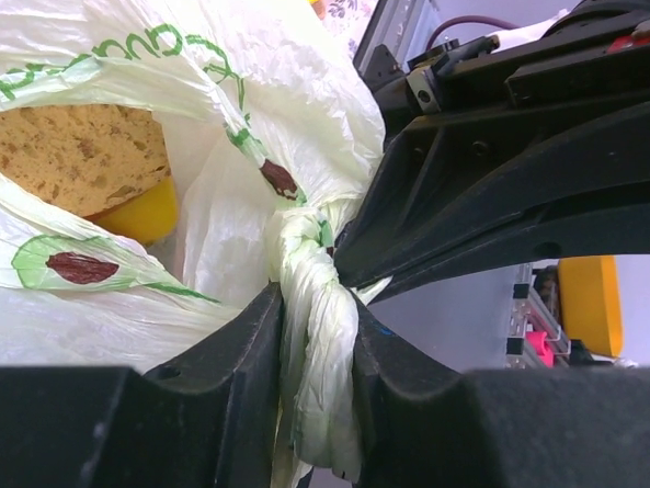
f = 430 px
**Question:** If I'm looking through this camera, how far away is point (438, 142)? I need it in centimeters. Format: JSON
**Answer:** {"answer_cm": 16.5}

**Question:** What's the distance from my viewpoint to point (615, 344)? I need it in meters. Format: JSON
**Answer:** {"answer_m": 1.163}

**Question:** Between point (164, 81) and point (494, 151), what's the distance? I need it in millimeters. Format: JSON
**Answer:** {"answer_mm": 121}

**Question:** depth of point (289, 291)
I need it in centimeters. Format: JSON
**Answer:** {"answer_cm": 12.9}

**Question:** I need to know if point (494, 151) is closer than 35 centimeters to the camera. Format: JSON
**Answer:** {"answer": true}

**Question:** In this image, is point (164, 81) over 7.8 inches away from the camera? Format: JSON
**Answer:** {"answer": false}

